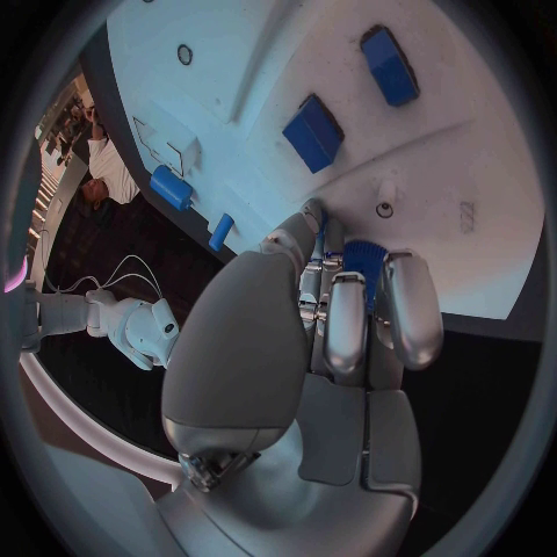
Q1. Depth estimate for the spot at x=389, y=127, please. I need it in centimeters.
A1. Roughly 4.4 cm from the viewpoint.

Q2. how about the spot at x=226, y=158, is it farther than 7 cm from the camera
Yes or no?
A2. yes

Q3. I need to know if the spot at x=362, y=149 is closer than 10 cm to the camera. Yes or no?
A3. yes

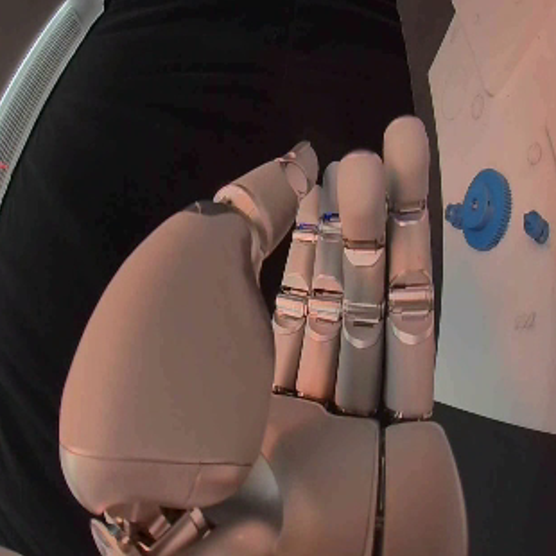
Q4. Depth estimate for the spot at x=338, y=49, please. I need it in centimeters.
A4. Roughly 73.8 cm from the viewpoint.

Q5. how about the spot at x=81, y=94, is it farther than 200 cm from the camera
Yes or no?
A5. no

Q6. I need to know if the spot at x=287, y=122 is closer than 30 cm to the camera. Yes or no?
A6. no

